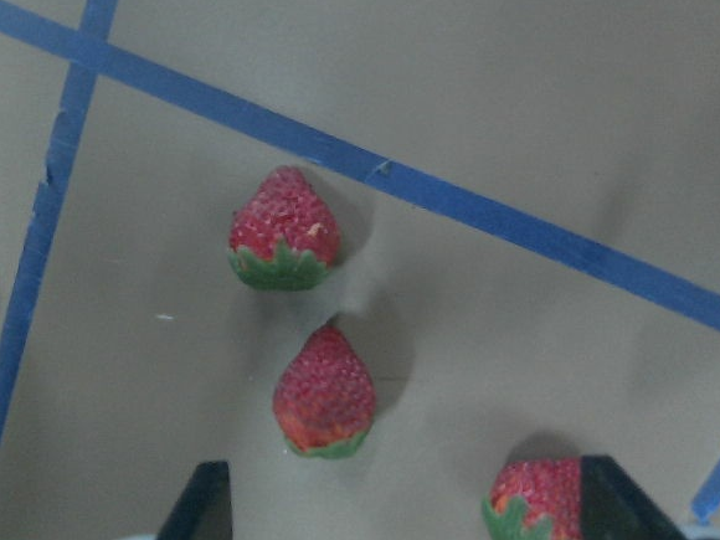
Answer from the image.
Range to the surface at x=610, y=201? Depth: 6.6 in.
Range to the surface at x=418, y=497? Depth: 7.8 in.
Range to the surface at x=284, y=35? Depth: 6.7 in.
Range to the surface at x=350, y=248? Depth: 7.2 in.
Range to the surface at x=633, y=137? Depth: 6.4 in.
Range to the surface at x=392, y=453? Depth: 7.7 in.
